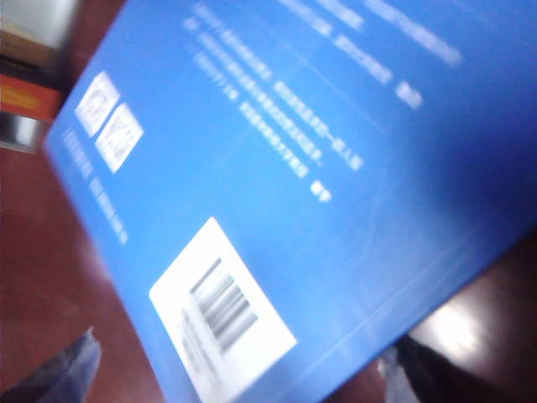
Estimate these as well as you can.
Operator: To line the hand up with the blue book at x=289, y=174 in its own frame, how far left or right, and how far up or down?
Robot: Right 1.3 cm / up 3.4 cm
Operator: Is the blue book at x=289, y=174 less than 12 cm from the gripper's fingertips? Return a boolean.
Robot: True
